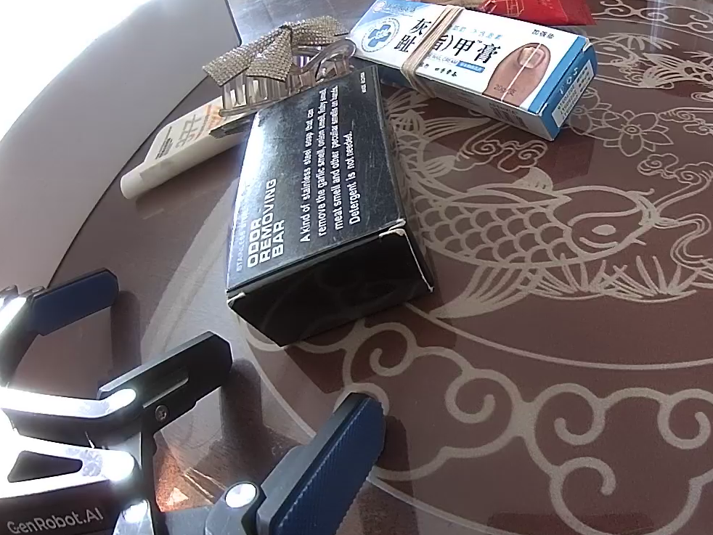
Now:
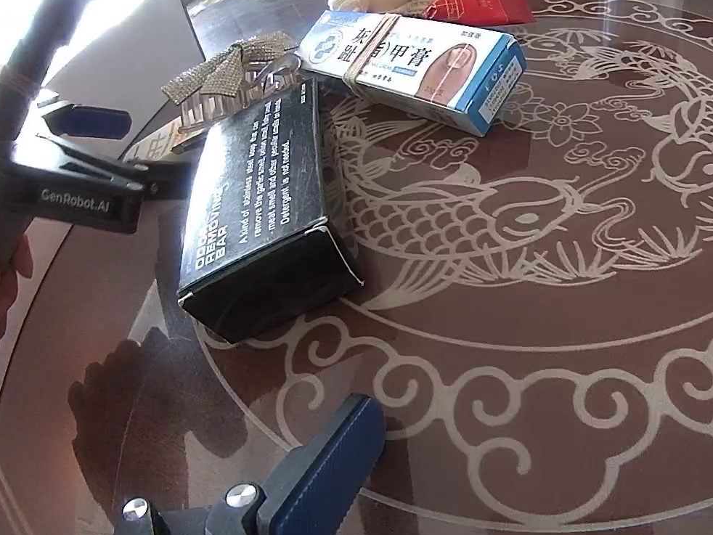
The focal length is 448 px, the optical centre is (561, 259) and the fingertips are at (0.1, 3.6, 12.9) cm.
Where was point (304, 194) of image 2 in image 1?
[375, 191]
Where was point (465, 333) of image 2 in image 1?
[543, 347]
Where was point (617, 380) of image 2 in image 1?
[700, 400]
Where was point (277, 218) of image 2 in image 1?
[344, 216]
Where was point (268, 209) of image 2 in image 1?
[333, 205]
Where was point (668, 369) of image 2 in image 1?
out of view
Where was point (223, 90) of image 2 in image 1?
[272, 73]
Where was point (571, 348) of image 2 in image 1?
[653, 367]
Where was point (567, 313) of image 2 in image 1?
[648, 330]
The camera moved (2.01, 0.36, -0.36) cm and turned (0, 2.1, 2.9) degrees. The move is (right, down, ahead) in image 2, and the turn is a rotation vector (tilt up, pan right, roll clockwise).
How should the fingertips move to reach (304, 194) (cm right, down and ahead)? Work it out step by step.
Same point in image 1: (375, 191)
Lens distortion: too large to triangulate
Estimated depth ≈ 11.8 cm
Right of the camera ≈ -7.7 cm
Down from the camera ≈ -2.0 cm
Offset = (right, down, depth) - fingertips = (-7.7, -2.0, 11.8) - (0.1, 3.6, 12.9) = (-7.8, -5.6, -1.1) cm
Between the fingers? no
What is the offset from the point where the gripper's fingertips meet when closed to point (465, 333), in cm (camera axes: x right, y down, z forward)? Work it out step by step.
Same point in image 1: (543, 347)
Lens distortion: small
Without the rotation = (543, 347) rotated by (0, -2.1, -2.9) degrees = (531, 348)
Disparity in x = 531 - 465 = 66 px
Pixels from centre = 531 - 561 = -30 px
Depth = (focal length × move right - pixels from centre × move ahead) / disparity = (448 × 2.01 - (-30) × (-0.36)) / 66 = (900.48 - 10.8) / 66 = 889.68 / 66 = 13.5 cm
Right of the camera = (x - centre x) × depth / focal length = (465 - 561) × 13.5 / 448 = -2.9 cm
Down from the camera = (y - centre y) × depth / focal length = (333 - 259) × 13.5 / 448 = 2.2 cm
Offset = (right, down, depth) - fingertips = (-2.9, 2.2, 13.5) - (0.1, 3.6, 12.9) = (-3.0, -1.4, 0.6) cm
Between the fingers? maybe
